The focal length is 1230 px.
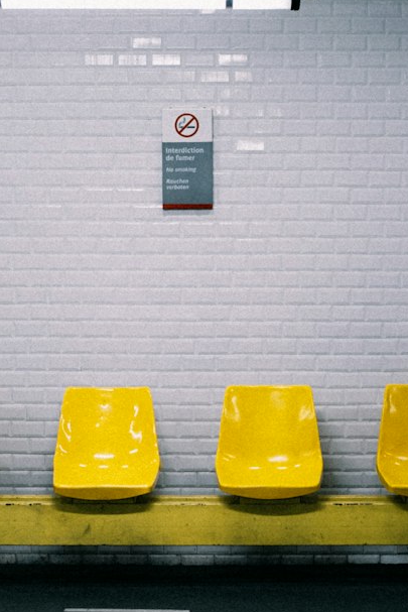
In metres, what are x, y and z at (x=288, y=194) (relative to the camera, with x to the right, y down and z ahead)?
(0.47, -0.62, 6.87)

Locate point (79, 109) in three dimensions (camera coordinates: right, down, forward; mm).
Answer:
(-692, -1084, 6866)

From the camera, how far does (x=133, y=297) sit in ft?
22.6

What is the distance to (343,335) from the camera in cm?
691

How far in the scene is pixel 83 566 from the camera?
6.83m

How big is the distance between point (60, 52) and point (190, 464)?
2395 millimetres

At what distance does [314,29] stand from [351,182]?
862 mm

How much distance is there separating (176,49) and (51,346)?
178 centimetres

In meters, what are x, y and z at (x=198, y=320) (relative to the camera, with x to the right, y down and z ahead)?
(-0.03, 0.08, 6.90)

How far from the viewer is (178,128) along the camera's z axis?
6836 mm

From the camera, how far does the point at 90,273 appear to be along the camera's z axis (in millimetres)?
6888

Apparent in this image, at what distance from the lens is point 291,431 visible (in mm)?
6770

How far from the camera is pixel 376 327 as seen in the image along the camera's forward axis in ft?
22.7

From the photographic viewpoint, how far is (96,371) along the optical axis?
6.92m

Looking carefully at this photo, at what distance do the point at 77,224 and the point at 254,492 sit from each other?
1.79 m

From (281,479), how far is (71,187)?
1.99 metres

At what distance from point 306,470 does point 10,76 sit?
8.89 ft

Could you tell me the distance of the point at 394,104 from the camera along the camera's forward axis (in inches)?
270
